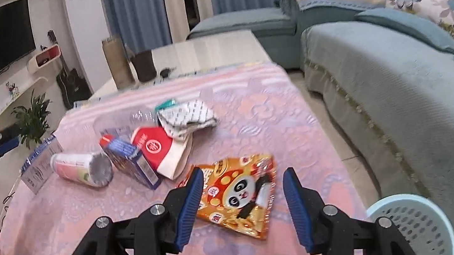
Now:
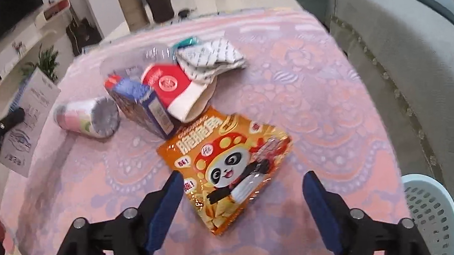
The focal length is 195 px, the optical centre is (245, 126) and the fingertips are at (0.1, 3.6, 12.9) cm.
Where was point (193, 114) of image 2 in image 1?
[177, 170]
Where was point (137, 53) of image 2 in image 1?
[125, 114]
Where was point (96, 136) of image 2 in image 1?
[93, 185]
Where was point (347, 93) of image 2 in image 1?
[305, 137]
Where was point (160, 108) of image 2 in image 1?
[146, 163]
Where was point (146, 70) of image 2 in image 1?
[134, 132]
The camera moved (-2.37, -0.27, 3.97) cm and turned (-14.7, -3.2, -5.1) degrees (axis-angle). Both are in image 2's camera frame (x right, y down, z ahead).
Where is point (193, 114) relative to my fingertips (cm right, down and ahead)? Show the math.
Match in image 1: (177, 170)
Lens distortion: small
Without the rotation = (177, 170) rotated by (14.7, 3.2, 5.1) degrees = (189, 114)
Parallax in x = 189 - 193 = -4 px, too small to triangulate
Depth: about 18.4 cm
Right of the camera = (x - centre x) * depth / focal length = (193 - 245) * 18.4 / 195 = -4.9 cm
Down from the camera = (y - centre y) * depth / focal length = (114 - 126) * 18.4 / 195 = -1.1 cm
Offset = (right, down, depth) - fingertips = (-4.9, -1.1, 18.4) - (0.1, 3.6, 12.9) = (-5.0, -4.7, 5.5) cm
Between the fingers? no
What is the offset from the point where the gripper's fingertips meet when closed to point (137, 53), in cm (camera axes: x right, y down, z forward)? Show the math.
Match in image 1: (125, 114)
Lens distortion: too large to triangulate
Depth: about 22.4 cm
Right of the camera: about -14.8 cm
Down from the camera: about -10.0 cm
Offset = (right, down, depth) - fingertips = (-14.8, -10.0, 22.4) - (0.1, 3.6, 12.9) = (-14.9, -13.6, 9.5) cm
Between the fingers? no
